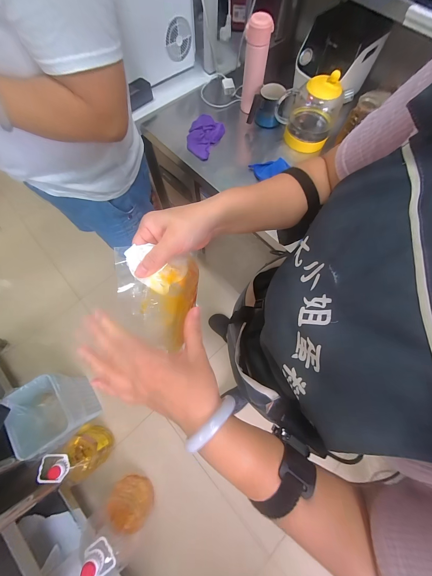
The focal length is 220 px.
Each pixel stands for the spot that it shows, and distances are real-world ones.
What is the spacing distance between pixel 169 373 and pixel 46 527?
1204 mm

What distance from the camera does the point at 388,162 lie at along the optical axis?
201 mm

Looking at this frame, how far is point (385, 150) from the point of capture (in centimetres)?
23.3

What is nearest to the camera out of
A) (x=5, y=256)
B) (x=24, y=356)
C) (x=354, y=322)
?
(x=354, y=322)

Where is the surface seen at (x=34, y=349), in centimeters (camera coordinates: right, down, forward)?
(-113.4, 38.4, 140.4)

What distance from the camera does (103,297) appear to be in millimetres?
1503

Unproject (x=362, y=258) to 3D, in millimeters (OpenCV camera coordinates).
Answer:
(130, -26, 200)

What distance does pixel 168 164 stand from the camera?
0.879 metres

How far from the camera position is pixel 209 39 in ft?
2.807

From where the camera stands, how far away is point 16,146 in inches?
19.07

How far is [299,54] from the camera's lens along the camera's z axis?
732mm

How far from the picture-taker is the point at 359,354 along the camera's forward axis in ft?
0.637

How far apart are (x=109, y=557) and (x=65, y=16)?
1.324m

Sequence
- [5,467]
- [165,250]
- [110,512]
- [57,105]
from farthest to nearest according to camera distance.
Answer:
[110,512] → [5,467] → [57,105] → [165,250]

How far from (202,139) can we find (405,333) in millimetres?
818

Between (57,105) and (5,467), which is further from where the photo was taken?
(5,467)

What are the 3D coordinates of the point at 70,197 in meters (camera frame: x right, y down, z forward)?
(-0.391, -0.244, 0.605)

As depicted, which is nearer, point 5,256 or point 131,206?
point 131,206

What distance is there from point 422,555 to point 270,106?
95.9cm

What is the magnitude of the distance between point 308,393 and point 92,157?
2.238 ft

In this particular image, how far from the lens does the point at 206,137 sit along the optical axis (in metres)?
0.756

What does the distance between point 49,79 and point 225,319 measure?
111.4 centimetres

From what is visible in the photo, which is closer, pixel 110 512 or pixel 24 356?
pixel 110 512
